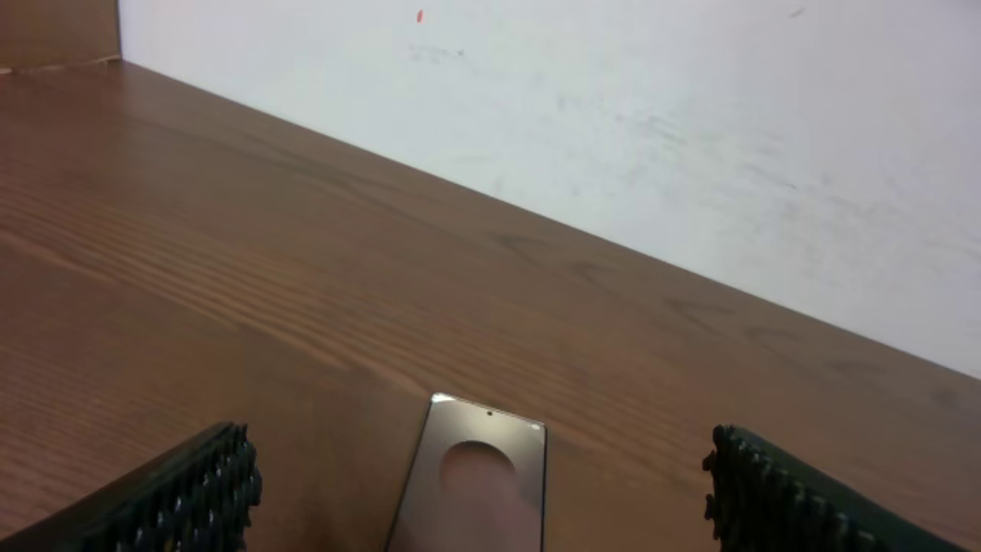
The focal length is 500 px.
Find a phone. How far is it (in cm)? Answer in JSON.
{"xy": [471, 505], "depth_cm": 26.6}
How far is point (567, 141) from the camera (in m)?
0.567
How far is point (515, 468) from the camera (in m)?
0.293
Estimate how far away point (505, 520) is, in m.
0.265
